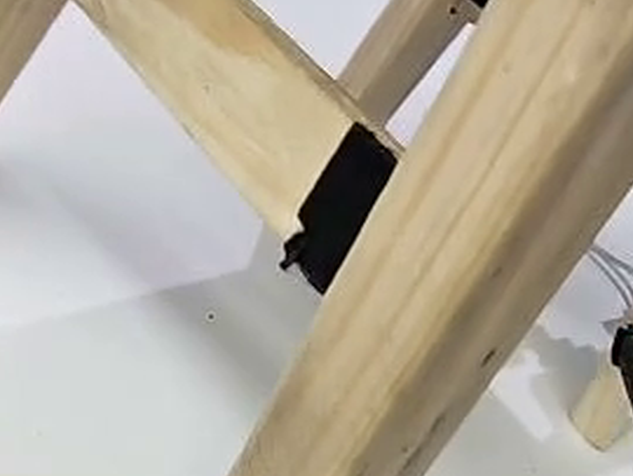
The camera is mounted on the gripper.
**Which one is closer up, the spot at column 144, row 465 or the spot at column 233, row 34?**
the spot at column 233, row 34

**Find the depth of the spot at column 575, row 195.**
3.9 inches

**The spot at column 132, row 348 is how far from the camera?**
8.5 inches

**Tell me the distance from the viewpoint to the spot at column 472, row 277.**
3.9 inches

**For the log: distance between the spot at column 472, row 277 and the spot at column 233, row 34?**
3.0 inches

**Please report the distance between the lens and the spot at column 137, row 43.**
6.2 inches

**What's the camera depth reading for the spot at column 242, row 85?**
5.7 inches

